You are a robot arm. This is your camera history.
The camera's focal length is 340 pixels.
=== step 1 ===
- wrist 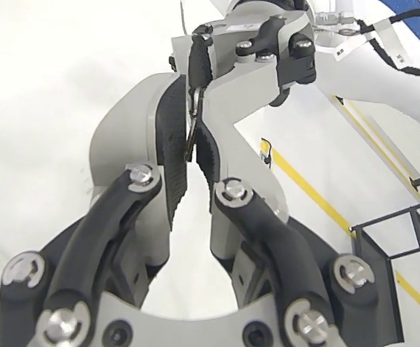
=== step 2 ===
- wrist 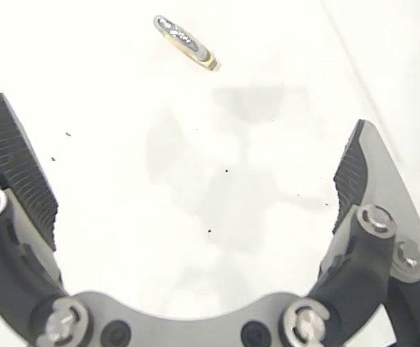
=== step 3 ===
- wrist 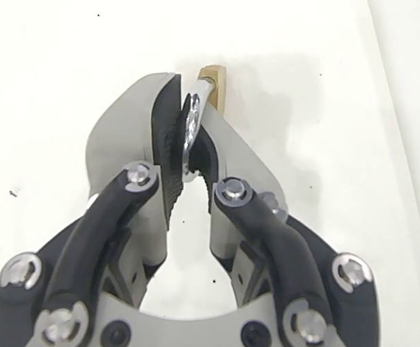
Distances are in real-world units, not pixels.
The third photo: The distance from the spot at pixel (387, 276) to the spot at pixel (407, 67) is 108mm.
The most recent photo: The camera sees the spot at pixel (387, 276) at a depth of 188mm.
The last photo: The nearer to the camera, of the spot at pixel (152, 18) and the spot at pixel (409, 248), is the spot at pixel (152, 18).
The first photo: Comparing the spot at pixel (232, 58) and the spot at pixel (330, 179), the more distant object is the spot at pixel (330, 179).
